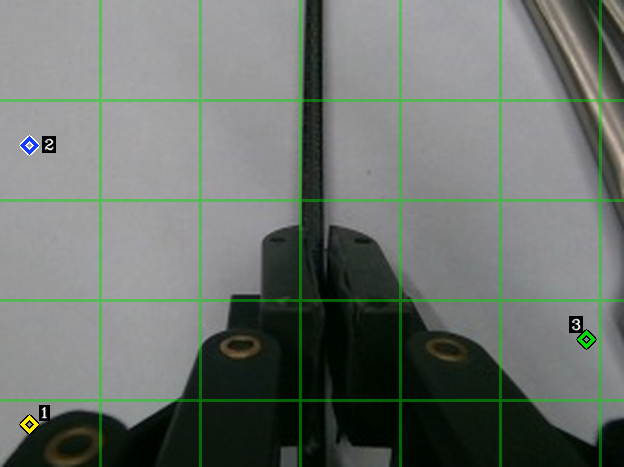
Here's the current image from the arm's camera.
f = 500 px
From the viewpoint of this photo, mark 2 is 0.117 meters away.
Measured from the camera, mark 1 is 0.099 meters away.
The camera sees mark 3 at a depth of 0.113 meters.
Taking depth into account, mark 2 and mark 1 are 0.065 meters apart.
